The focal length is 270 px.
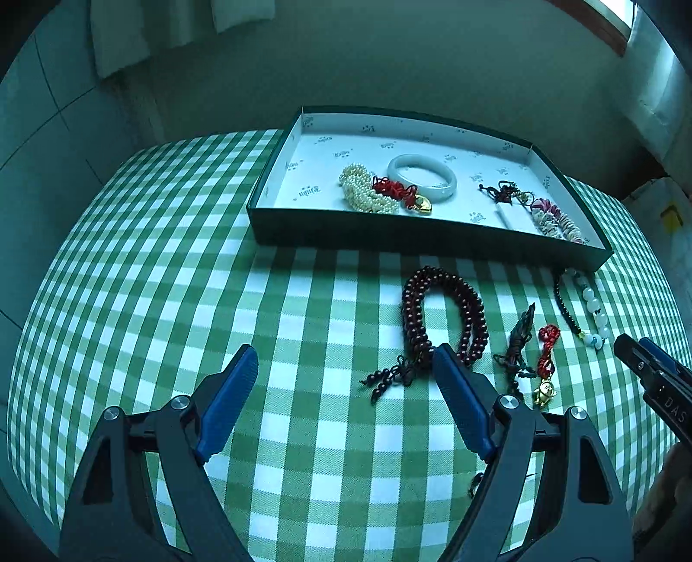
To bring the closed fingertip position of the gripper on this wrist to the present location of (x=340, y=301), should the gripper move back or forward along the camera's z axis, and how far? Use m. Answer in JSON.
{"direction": "forward", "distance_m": 0.029}

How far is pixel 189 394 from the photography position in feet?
0.392

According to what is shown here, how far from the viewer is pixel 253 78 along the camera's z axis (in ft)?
1.364

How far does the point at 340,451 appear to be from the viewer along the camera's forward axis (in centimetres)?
11.0

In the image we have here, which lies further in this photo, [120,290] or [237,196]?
[237,196]

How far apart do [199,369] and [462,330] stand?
0.521 feet

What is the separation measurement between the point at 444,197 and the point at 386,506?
23.5 cm

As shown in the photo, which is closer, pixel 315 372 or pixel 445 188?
pixel 315 372

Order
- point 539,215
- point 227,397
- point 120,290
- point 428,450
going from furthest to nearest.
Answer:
point 539,215, point 120,290, point 428,450, point 227,397

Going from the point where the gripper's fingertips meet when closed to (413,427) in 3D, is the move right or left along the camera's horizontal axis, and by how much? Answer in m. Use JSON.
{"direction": "right", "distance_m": 0.034}

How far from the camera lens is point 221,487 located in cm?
9.2

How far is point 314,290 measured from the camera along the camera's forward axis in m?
0.163

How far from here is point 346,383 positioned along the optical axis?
0.431 ft

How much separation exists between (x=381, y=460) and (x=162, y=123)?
78.8 centimetres

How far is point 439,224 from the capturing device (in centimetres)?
15.7

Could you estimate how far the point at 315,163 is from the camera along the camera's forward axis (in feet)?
0.808

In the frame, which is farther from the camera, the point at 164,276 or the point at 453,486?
the point at 164,276

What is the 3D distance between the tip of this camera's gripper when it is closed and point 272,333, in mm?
45

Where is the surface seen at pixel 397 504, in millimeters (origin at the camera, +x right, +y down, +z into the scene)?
(25, 110, 94)

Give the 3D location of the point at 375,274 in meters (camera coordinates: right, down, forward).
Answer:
(0.019, -0.004, 0.172)

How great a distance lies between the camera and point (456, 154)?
280 millimetres

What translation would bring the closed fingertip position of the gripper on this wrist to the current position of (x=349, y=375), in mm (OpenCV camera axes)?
(2, 15, 4)

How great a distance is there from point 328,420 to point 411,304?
0.078 metres

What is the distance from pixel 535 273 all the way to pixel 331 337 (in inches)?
6.88

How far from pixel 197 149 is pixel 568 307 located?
0.441m

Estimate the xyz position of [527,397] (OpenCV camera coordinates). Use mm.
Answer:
(112, 72, 124)

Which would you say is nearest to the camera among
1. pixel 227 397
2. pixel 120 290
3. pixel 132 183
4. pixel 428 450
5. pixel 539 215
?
pixel 227 397
